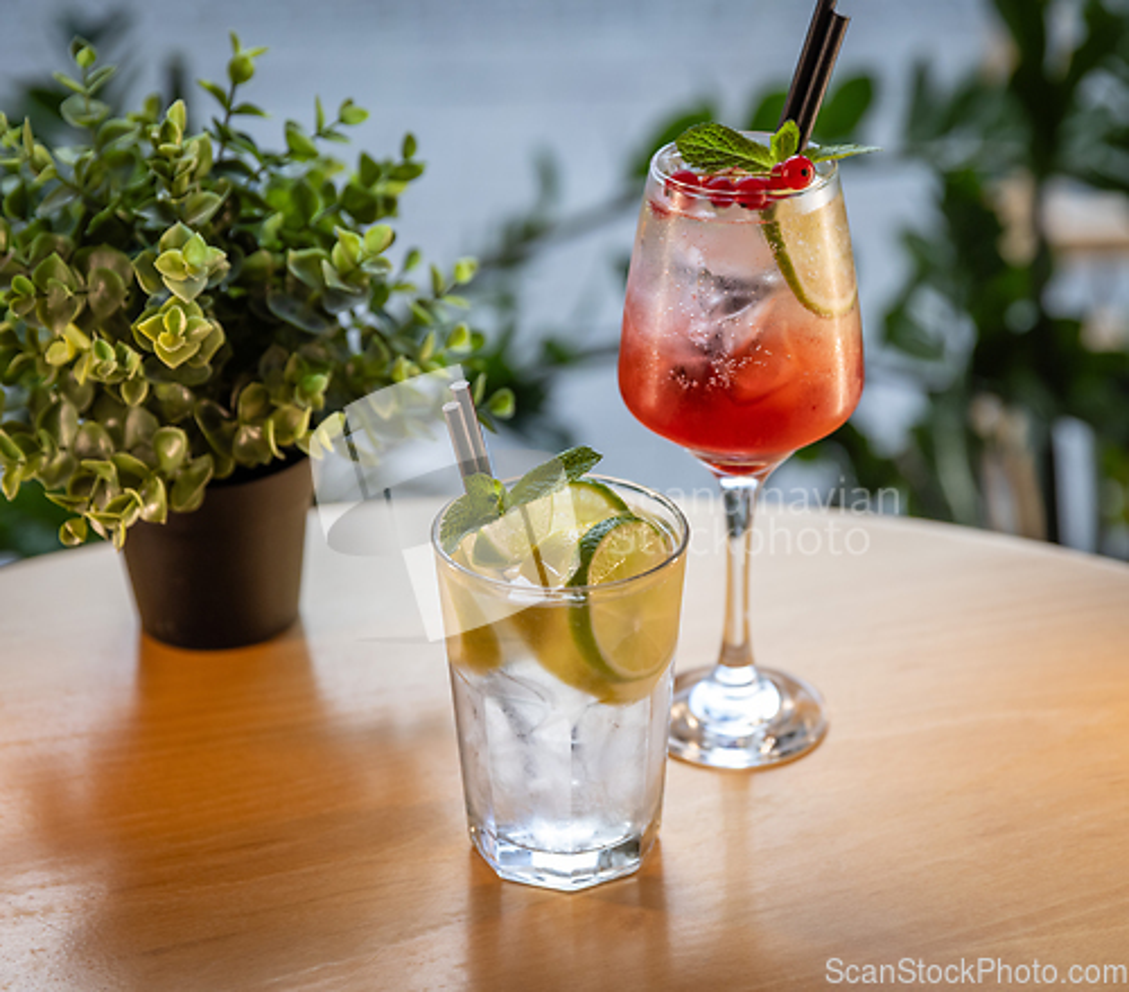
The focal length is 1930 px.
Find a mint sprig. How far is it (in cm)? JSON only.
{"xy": [753, 152], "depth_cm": 66.7}
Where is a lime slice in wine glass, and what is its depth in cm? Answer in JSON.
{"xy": [814, 256], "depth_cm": 67.8}
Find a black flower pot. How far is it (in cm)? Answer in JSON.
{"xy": [224, 563], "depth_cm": 75.7}
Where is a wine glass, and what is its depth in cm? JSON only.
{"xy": [741, 401], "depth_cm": 68.9}
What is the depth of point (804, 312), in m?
0.681
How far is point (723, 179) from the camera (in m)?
0.672
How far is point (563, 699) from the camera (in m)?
0.621
